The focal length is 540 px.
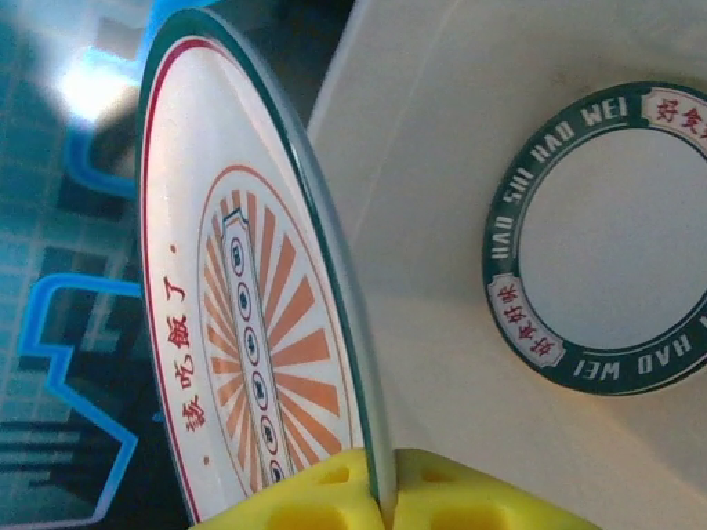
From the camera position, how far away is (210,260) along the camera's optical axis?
0.569 ft

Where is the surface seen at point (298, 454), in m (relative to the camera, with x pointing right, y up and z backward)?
(-0.014, -0.049, -0.138)

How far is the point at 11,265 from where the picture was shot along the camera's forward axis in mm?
504

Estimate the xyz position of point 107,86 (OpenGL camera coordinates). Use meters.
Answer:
(-0.189, 0.138, -0.428)

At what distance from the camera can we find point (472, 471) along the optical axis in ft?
0.26

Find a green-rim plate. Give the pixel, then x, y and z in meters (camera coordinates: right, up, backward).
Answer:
[630,239], at (0.167, 0.015, -0.316)

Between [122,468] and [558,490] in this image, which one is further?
[122,468]

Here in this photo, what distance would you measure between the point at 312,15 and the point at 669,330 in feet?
1.13

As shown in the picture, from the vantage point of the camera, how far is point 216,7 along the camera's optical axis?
1.352 ft

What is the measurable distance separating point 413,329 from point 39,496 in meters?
0.66

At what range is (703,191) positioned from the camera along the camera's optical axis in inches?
10.98

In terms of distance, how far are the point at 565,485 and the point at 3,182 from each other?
48.5 centimetres

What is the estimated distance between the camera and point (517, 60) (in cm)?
33.2

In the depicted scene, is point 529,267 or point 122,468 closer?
point 529,267

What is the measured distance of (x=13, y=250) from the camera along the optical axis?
496mm

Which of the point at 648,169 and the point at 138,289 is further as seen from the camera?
the point at 138,289

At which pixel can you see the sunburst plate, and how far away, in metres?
(257, 344), 0.152 metres

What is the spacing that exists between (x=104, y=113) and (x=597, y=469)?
1.453ft

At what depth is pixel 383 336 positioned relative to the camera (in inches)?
12.91
